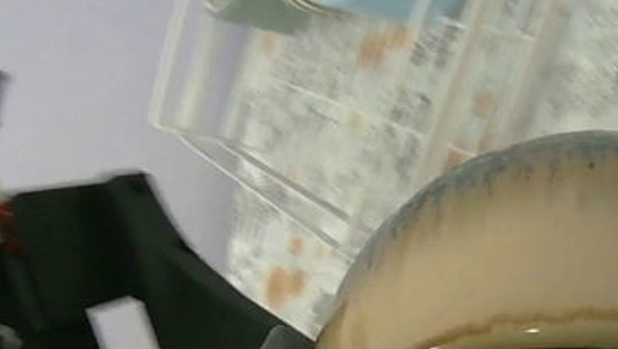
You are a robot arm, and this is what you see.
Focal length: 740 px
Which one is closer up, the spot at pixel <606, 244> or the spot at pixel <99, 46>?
the spot at pixel <606, 244>

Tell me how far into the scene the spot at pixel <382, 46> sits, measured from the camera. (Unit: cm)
approx. 70.2 centimetres

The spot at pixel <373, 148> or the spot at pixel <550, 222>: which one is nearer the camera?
the spot at pixel <550, 222>

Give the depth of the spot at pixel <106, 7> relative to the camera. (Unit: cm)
approx. 88.6 centimetres

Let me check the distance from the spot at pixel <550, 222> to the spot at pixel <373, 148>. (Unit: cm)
approx. 59.1 centimetres

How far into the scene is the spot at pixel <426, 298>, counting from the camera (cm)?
approx. 9.4 centimetres

